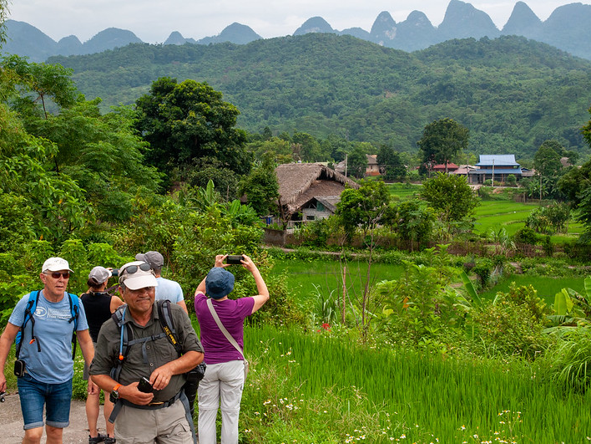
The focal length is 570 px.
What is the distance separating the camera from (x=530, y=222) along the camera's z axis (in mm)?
33010

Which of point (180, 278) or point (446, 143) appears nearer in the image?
point (180, 278)

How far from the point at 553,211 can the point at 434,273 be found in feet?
95.1

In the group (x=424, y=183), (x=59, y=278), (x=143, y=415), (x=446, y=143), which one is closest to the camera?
(x=143, y=415)

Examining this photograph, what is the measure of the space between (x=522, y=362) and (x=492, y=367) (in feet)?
1.88

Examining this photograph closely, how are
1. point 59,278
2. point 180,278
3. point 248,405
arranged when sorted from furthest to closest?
1. point 180,278
2. point 248,405
3. point 59,278

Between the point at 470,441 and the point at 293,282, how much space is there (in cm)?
1528

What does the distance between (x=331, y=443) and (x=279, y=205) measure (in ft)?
96.7

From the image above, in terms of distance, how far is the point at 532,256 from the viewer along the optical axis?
2460 cm

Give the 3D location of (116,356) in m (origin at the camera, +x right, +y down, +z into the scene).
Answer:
(-0.99, 0.74, 3.15)

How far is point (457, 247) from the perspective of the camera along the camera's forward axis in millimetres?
25141

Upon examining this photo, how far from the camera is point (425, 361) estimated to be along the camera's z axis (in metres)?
5.66

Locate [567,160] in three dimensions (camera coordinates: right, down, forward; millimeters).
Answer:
(33252, -7461, 70986)

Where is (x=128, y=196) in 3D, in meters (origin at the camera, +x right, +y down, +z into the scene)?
(-5.25, -0.79, 17.85)

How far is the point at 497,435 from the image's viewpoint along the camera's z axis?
3949mm

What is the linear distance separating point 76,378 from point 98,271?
5.77ft

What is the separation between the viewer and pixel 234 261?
433 cm

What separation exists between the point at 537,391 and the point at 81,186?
15993 millimetres

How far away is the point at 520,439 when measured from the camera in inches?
154

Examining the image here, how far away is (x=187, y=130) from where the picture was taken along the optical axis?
30.5 metres

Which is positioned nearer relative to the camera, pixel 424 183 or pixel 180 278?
pixel 180 278

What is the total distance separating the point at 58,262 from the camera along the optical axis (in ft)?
12.4

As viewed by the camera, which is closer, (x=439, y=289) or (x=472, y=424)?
(x=472, y=424)
